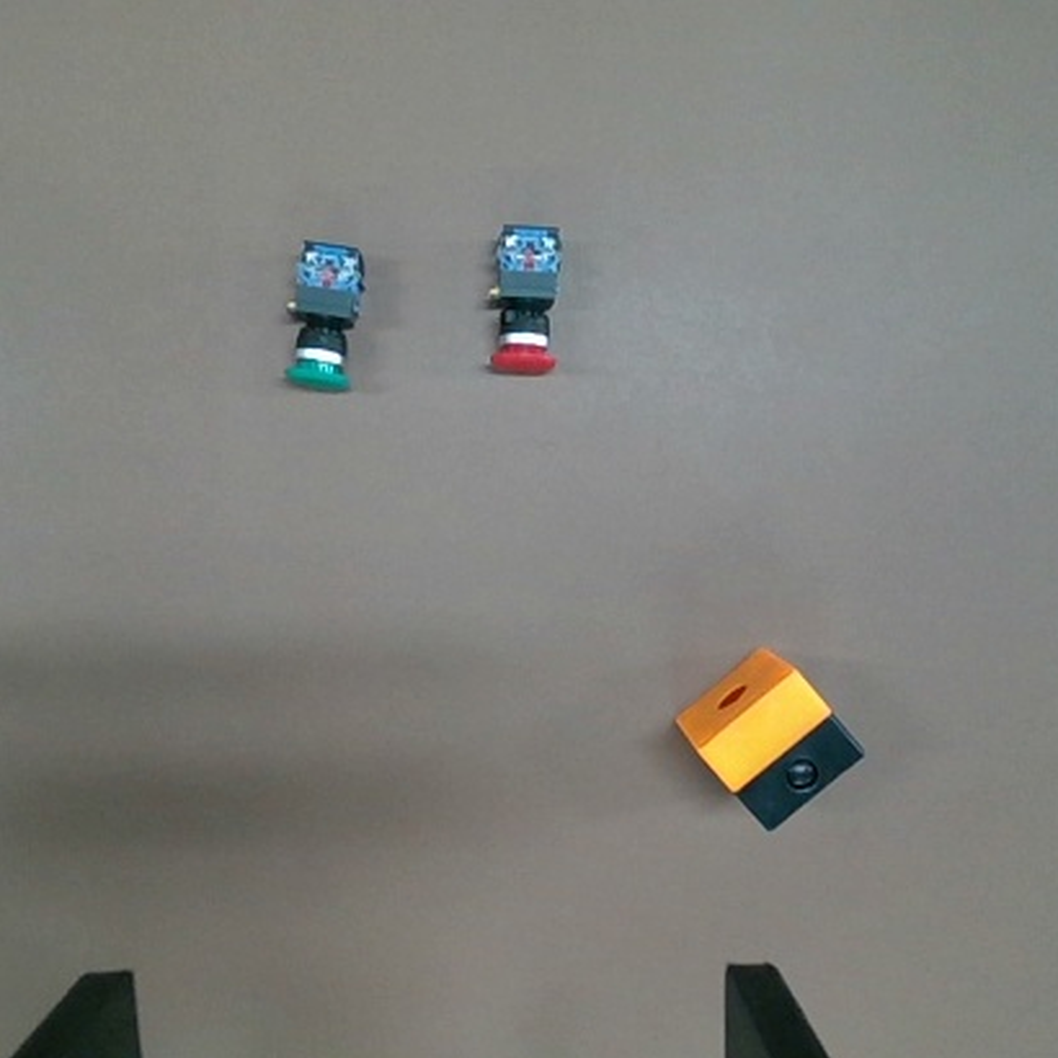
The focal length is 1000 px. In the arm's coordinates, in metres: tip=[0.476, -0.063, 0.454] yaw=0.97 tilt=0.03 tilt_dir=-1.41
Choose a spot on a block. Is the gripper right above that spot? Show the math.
Block: at (765, 731)
Where the gripper would land: (491, 615)
Error right in the image ≈ 0.152 m
Error up in the image ≈ -0.058 m
Image right, in the arm's axes = (cos(yaw), sin(yaw)) = (cos(0.97), sin(0.97)) = (0.565, 0.825)
Image up, in the arm's axes = (-sin(yaw), cos(yaw)) = (-0.825, 0.565)
Move = error right · image right + error up · image up = 0.152 · (0.565, 0.825) + (-0.058) · (-0.825, 0.565) = (0.134, 0.093) m
New position = tip + move = (0.476, -0.063) + (0.134, 0.093) = (0.610, 0.030) m
Distance to move = √(0.134² + 0.093²) = 0.163 m
Lined up (within 0.02 m)? 0.163 ≥ 0.02, so no
